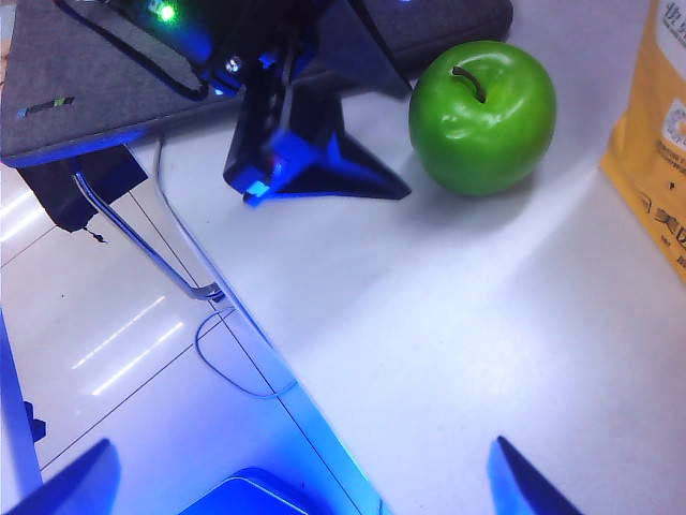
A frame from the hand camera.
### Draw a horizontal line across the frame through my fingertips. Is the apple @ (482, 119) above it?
Yes

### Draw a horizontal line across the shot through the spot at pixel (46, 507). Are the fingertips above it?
Yes

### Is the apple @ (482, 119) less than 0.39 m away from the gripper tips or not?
Yes

